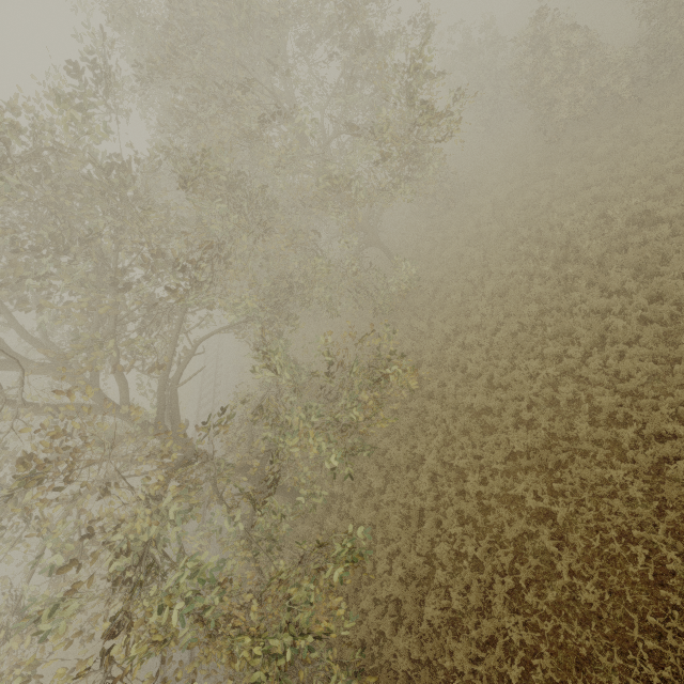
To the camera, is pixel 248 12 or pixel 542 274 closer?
pixel 248 12

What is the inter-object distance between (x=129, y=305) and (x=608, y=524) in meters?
12.4

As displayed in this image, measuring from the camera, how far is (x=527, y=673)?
782 cm

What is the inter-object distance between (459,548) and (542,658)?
2.79m

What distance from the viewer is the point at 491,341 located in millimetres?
13688

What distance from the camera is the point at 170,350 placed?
10.6 meters

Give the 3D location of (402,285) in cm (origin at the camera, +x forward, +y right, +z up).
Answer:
(1516, 268, 249)

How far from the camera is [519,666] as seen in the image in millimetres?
7957

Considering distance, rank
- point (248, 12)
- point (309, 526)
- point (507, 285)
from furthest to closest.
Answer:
1. point (507, 285)
2. point (309, 526)
3. point (248, 12)

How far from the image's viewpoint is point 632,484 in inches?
340

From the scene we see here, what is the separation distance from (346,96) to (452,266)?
29.3 ft

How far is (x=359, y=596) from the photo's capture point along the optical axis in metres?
11.0

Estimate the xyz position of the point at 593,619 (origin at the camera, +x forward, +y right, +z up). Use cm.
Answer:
(770, 566, -624)

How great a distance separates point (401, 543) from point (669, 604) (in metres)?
6.31

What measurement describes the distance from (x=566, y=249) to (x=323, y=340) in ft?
34.2

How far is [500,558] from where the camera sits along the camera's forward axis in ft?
29.2

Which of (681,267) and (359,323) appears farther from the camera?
(359,323)

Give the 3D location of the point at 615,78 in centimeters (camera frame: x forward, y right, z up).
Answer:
(1587, 1267, 1222)

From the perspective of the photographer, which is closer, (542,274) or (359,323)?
(542,274)

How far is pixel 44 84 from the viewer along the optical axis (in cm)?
734

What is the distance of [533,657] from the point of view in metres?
7.90

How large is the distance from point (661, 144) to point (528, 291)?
26.4ft

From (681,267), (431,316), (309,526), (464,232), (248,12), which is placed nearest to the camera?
(248,12)
